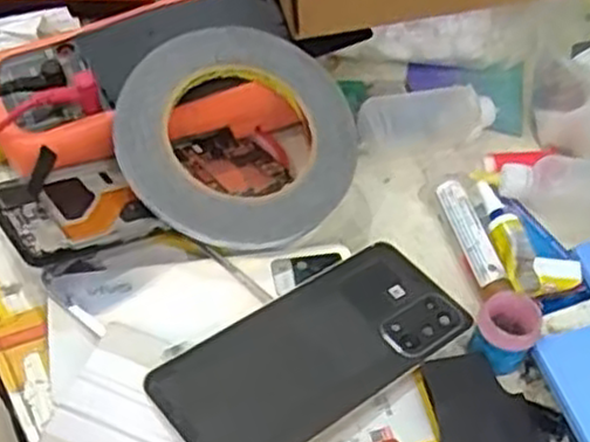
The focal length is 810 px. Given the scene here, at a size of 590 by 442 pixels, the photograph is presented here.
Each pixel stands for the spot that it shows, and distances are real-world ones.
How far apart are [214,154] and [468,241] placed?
155mm

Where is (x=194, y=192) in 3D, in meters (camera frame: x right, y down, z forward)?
(-0.051, -0.014, 0.420)

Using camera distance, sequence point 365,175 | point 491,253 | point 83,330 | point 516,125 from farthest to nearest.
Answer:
point 516,125 > point 365,175 > point 491,253 > point 83,330

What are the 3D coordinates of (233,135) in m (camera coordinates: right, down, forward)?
(-0.036, -0.051, 0.493)

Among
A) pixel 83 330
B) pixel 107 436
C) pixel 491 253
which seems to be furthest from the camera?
pixel 491 253

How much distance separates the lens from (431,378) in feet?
1.25

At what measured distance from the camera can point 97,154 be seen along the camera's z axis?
17.76 inches

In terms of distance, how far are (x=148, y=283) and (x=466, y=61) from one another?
269 mm

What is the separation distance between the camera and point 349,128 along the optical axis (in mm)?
459

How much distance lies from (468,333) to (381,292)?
4.9 centimetres

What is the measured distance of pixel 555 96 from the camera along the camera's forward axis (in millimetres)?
509

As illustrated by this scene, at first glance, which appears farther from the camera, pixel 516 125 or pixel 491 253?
pixel 516 125

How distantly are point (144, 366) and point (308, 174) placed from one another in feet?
0.43

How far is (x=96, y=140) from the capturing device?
17.56 inches

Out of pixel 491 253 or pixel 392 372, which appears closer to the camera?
pixel 392 372

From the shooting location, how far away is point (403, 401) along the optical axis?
374 mm

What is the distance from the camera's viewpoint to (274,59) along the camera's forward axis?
18.21 inches

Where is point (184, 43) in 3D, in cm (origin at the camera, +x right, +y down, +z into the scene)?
(-6.0, -9.6, 45.4)

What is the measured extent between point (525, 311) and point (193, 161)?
7.90 inches

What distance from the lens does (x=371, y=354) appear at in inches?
15.07

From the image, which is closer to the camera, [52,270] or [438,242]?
[52,270]

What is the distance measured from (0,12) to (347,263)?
0.29 meters

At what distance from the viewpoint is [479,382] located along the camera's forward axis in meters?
0.39
